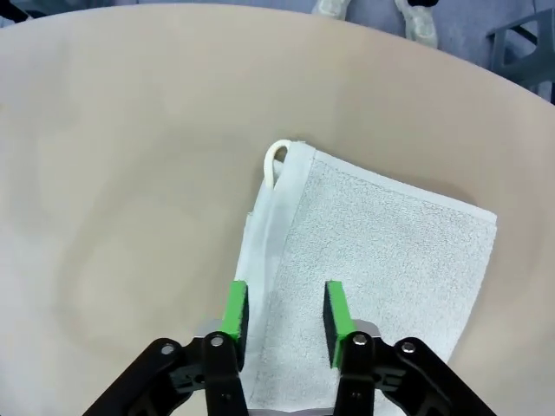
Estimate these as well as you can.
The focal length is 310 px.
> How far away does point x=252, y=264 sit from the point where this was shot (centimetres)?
21.8 centimetres
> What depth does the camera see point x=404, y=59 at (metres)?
0.191 metres
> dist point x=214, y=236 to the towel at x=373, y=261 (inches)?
4.5 inches
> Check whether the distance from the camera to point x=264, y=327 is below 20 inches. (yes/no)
Yes
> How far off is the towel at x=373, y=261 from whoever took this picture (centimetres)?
21.3 centimetres
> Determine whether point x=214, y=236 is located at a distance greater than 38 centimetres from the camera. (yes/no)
No
